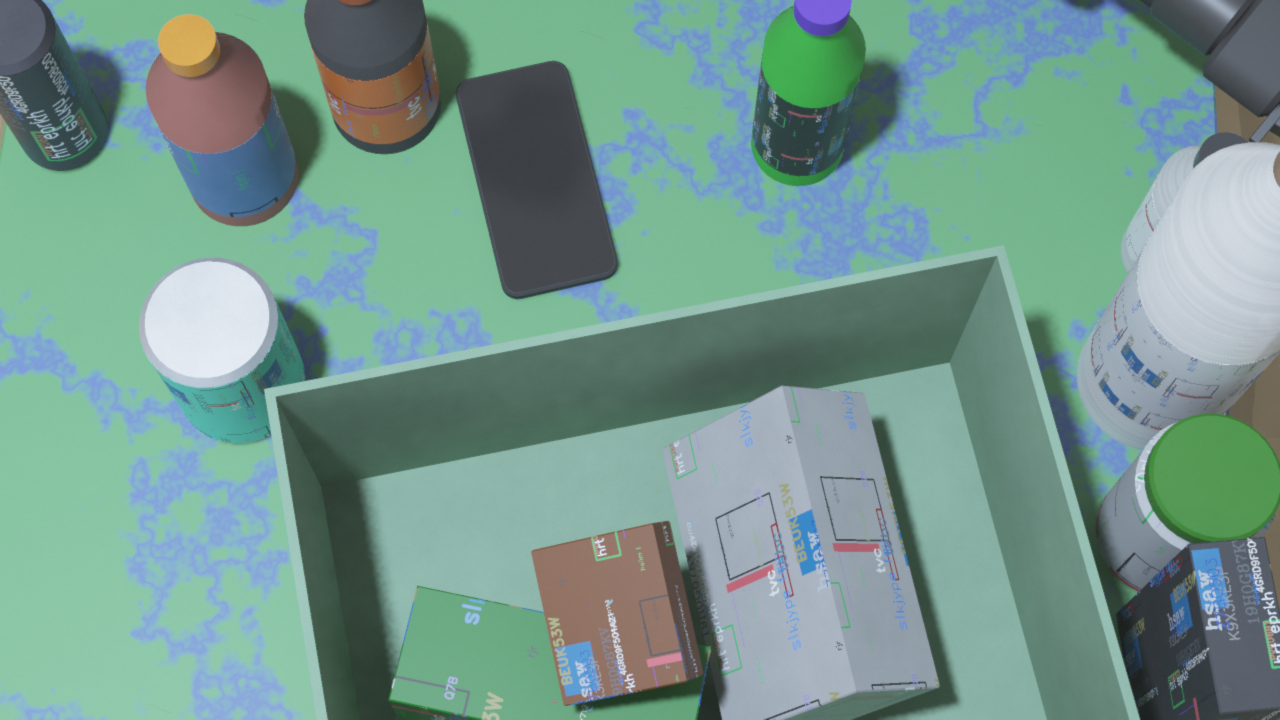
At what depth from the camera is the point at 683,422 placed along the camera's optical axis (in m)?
1.217

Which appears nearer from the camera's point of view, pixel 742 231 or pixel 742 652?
pixel 742 652

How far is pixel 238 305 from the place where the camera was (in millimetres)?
1125

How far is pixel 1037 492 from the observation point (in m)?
1.085

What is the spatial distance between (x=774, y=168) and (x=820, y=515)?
10.20 inches

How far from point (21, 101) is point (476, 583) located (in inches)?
14.57

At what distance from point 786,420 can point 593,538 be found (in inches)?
4.98

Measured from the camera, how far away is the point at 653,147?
50.29 inches

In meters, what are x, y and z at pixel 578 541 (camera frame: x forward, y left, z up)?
(1.048, 0.031, -0.090)

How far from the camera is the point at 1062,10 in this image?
1310 mm

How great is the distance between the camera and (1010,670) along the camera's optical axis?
1.171m

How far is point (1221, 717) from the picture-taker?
1.015 meters

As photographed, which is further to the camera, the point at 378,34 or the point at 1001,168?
the point at 1001,168

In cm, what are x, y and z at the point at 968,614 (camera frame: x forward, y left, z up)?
(118.2, -18.4, -14.3)

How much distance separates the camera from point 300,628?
1.180 m

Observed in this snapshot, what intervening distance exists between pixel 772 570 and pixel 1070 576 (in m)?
0.153

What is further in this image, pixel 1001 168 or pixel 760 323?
pixel 1001 168
